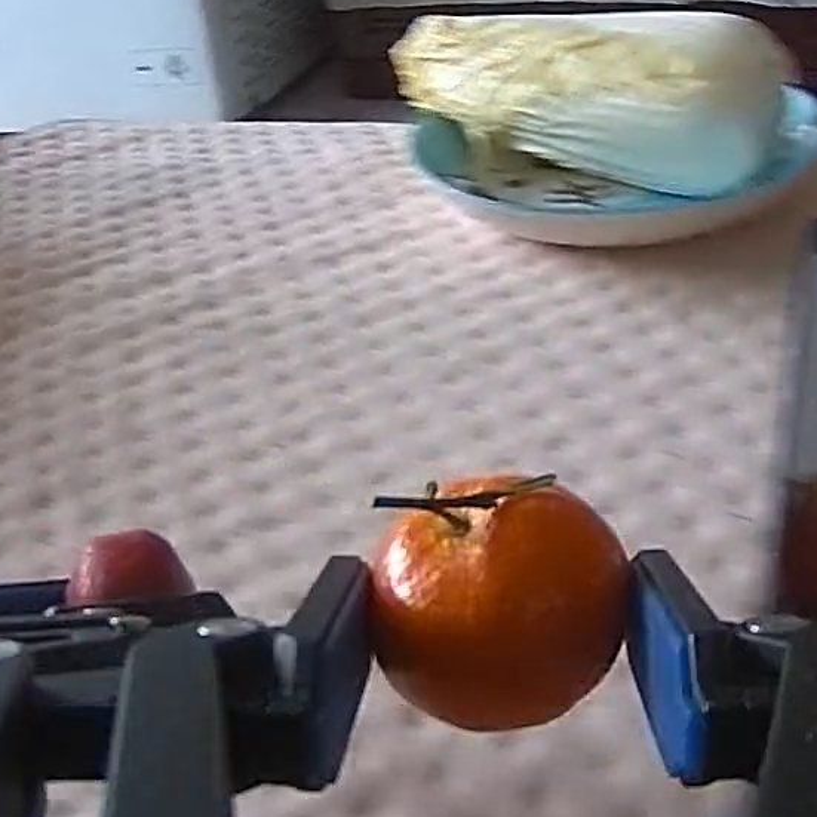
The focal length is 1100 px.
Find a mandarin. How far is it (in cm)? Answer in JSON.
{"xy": [498, 602], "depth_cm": 12.0}
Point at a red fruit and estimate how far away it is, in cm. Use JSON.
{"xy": [129, 565], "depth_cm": 23.9}
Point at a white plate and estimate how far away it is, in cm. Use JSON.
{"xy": [595, 217], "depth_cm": 45.3}
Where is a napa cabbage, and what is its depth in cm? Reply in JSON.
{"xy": [595, 95], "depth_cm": 49.3}
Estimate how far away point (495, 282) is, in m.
0.475
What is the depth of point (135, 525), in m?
0.354
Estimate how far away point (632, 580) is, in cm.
12.6
